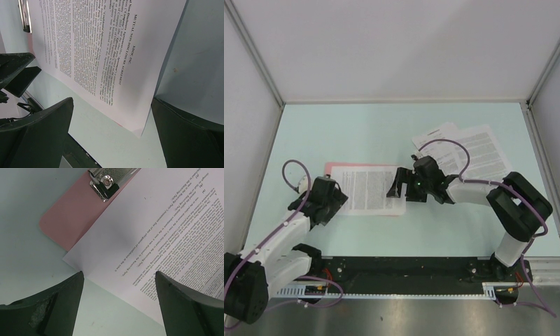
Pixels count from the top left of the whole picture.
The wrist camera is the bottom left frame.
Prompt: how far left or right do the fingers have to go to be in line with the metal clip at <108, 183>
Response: Probably 0.8 cm left.

